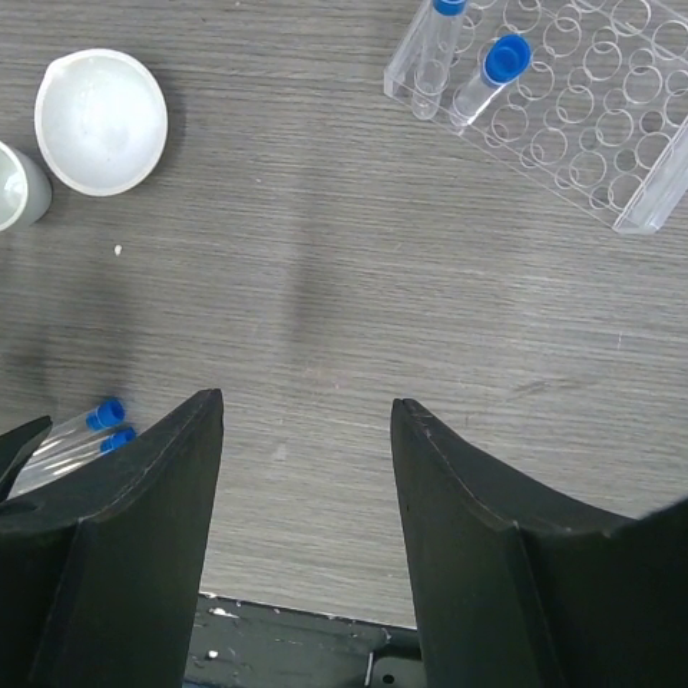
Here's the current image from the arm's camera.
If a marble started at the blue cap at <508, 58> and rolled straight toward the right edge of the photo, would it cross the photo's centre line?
no
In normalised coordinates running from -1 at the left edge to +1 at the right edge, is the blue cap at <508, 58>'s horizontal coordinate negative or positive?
positive
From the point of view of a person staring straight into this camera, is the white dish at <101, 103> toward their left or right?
right
